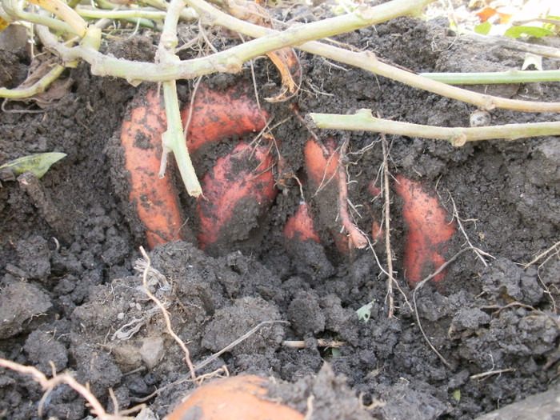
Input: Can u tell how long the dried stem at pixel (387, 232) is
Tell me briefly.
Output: The actual length of the dried stem at pixel (387, 232) is close to 6.4 in.
